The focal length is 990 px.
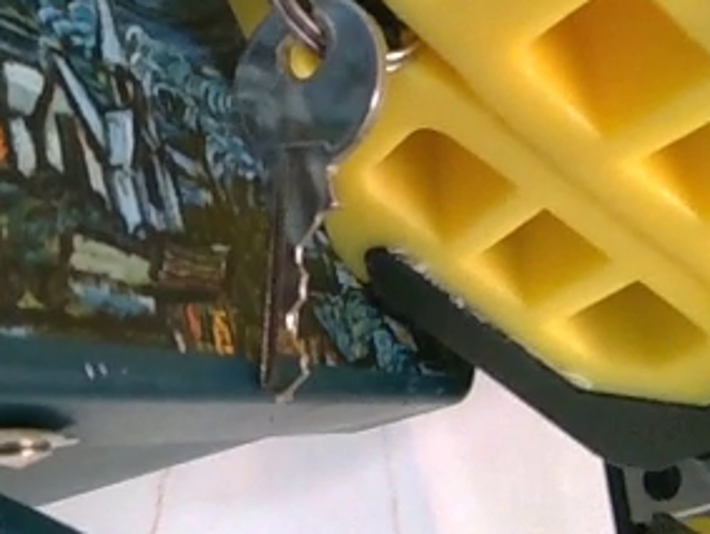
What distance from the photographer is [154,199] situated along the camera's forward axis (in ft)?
0.23

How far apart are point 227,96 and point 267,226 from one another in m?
0.01

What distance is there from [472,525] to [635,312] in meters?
0.25

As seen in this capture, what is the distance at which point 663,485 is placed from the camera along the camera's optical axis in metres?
0.14

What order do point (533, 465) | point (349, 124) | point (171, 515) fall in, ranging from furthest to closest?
point (533, 465) > point (171, 515) > point (349, 124)

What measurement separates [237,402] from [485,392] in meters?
0.33

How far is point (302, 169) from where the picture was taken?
0.278 feet

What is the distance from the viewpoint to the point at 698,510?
129mm

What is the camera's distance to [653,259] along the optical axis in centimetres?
8.7

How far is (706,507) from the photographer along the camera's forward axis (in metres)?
0.13

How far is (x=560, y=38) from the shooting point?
7.9 cm

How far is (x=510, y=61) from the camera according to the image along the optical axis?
7.5 centimetres

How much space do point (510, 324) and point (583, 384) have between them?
0.033ft

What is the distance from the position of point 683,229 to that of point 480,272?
0.060 feet

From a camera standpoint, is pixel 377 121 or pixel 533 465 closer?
pixel 377 121

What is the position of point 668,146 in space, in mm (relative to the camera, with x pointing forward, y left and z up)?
(81, -24, 10)

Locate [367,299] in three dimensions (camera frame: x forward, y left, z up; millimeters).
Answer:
(98, -1, -3)

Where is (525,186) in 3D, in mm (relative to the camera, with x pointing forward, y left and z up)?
(85, -14, 7)

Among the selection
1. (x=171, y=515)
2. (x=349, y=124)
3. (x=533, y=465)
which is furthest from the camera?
(x=533, y=465)

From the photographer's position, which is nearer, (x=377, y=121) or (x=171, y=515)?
(x=377, y=121)

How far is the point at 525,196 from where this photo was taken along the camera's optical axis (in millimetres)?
86

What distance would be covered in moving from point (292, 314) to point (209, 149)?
0.02 meters
